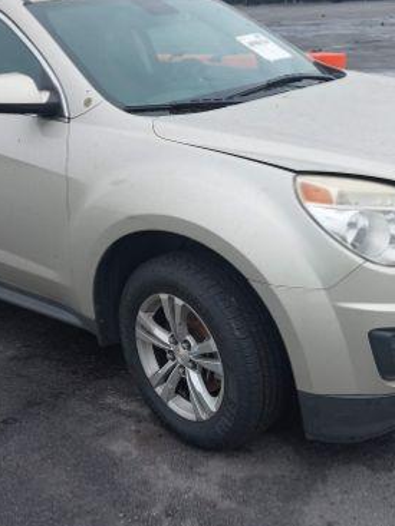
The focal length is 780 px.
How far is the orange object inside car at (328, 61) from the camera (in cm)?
473.0
